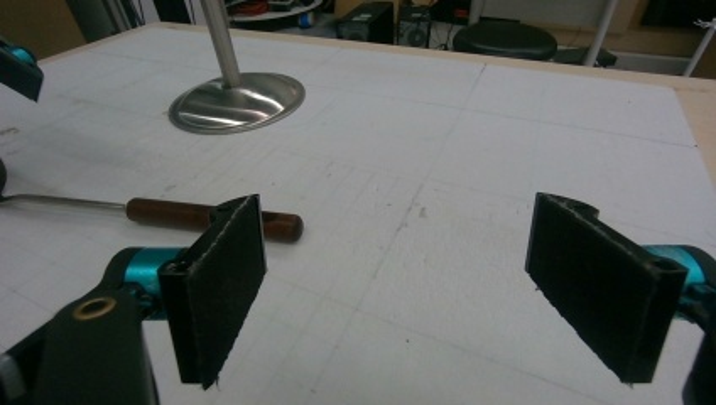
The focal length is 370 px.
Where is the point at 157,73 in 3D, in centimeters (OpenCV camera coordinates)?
(-26.6, -17.1, 48.4)

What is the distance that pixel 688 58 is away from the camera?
185.0 cm

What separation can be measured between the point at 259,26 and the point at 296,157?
3039 mm

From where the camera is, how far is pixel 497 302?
0.20 metres

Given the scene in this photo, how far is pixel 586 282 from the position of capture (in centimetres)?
7.9

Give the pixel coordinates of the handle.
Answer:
(205, 213)

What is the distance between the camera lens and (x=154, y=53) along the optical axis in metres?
0.55

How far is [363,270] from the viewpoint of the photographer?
0.728ft

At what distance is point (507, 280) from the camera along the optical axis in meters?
0.21

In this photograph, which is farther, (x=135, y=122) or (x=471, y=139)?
(x=135, y=122)

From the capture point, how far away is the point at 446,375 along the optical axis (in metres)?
0.17

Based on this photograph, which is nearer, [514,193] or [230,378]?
[230,378]

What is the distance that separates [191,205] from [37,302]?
10.1 cm

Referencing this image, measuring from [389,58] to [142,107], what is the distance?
307 mm

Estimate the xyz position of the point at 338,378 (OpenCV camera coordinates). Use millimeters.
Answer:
(-9, 84, 174)

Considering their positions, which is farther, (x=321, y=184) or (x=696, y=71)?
(x=696, y=71)

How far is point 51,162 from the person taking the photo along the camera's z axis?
329 millimetres

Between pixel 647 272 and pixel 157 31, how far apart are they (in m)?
0.77
